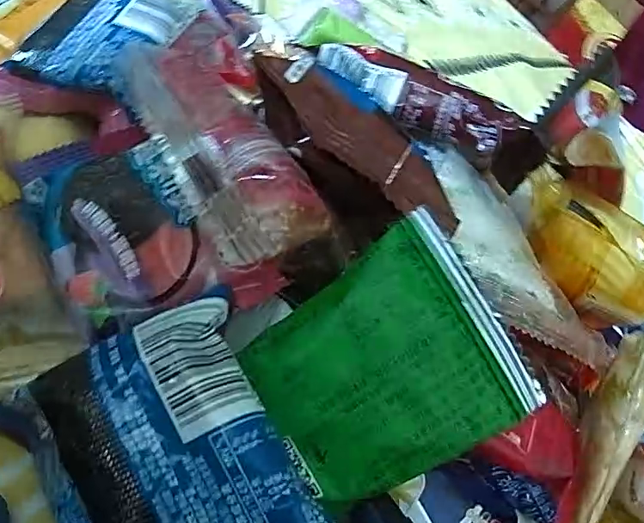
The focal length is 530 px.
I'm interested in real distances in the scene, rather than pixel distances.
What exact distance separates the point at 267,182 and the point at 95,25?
0.303 ft

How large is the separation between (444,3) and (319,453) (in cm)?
56.0

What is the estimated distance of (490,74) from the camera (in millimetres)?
446

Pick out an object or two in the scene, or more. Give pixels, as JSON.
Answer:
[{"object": "white barcode", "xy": [199, 370]}, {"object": "green foil packet", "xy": [383, 371]}]

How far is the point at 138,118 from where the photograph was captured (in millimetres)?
140

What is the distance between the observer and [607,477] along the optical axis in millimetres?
136

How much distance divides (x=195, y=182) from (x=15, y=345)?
5.7 centimetres

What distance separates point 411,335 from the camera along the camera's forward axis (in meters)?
0.106

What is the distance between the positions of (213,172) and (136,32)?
7.2 centimetres

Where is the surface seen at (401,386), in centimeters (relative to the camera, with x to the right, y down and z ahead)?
(1.7, 2.4, 10.4)

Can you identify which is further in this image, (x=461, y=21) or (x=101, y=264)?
(x=461, y=21)

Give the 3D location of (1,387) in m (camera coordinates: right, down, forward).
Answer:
(-0.065, 0.024, 0.091)

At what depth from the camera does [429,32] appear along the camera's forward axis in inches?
16.38

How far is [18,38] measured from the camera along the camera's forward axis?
0.158 meters

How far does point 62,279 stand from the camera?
0.112 meters

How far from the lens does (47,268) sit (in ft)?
0.367
